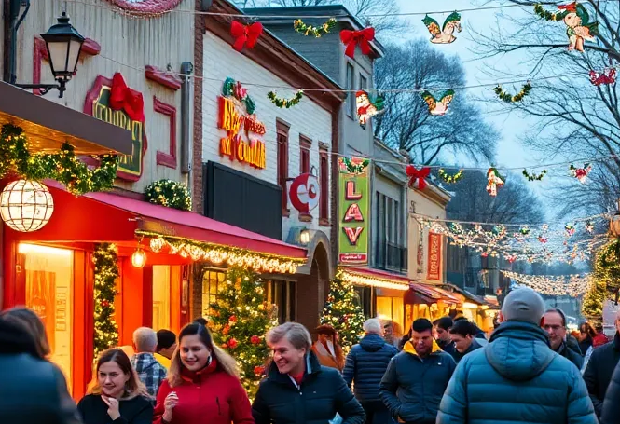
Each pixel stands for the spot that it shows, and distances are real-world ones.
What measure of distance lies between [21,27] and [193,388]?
7.58 m

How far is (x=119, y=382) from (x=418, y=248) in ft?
146

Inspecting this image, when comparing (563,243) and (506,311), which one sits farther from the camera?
(563,243)

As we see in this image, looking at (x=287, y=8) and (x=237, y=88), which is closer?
(x=237, y=88)

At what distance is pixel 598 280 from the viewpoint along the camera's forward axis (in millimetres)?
49420

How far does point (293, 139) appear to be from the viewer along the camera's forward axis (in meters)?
30.0

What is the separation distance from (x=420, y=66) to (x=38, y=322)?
207 ft

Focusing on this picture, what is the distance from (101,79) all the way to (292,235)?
40.1 feet

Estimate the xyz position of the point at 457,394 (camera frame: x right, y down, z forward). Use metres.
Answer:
(0.74, 0.93, 7.20)

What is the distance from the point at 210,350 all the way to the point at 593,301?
42.9 meters

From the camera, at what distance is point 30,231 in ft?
44.4

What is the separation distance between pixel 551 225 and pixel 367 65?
1194 centimetres

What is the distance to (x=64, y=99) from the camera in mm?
16632

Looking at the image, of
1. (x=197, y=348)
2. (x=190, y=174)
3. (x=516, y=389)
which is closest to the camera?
(x=516, y=389)

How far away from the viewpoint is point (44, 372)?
13.1 ft

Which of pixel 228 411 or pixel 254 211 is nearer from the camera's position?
pixel 228 411

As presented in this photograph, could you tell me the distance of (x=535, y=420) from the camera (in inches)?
280

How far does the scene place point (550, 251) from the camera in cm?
5523

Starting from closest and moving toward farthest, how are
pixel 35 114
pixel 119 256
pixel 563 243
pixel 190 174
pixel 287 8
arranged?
pixel 35 114 → pixel 119 256 → pixel 190 174 → pixel 287 8 → pixel 563 243

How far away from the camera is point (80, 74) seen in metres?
17.3

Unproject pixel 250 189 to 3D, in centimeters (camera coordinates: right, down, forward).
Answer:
(-108, -40, 2538)

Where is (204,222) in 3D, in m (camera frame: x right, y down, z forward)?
(-1.45, 0.14, 19.36)

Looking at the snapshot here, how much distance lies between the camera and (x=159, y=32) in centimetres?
2072
